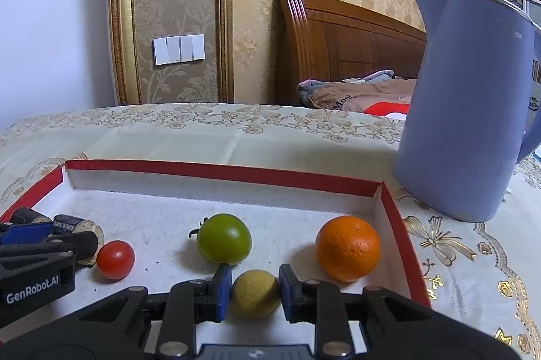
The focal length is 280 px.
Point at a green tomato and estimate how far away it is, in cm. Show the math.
Position in the image: (224, 238)
Opposite edges: (204, 219), (243, 260)
Size in pixels = √((243 - 204)² + (260 - 219)²) = 57 px
Real size ≈ 3.7 cm
Depth = focal length × real size / size in pixels = 280 × 3.7 / 57 = 18.2 cm
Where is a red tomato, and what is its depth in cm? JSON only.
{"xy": [115, 259], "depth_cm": 16.3}
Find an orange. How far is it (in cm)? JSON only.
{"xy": [348, 247], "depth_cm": 15.8}
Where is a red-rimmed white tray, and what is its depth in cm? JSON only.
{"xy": [226, 175], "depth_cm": 23.2}
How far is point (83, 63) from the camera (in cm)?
69.8
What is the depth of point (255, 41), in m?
0.96
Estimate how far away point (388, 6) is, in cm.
127.1
